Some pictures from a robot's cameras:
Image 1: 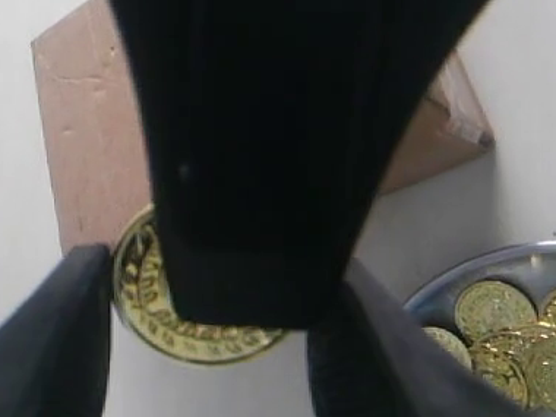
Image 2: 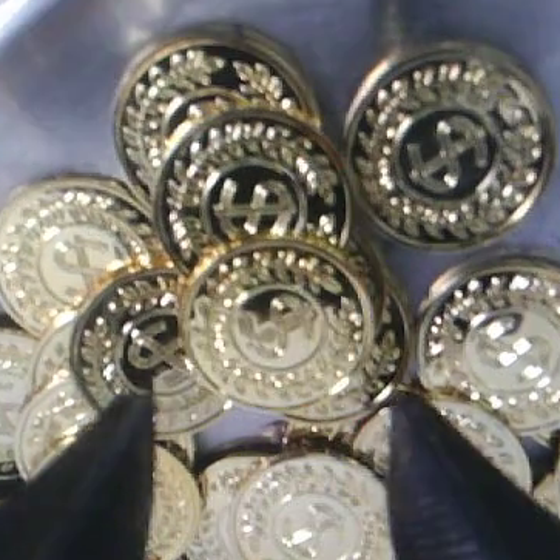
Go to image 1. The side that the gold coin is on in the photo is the right.
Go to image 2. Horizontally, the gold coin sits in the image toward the right.
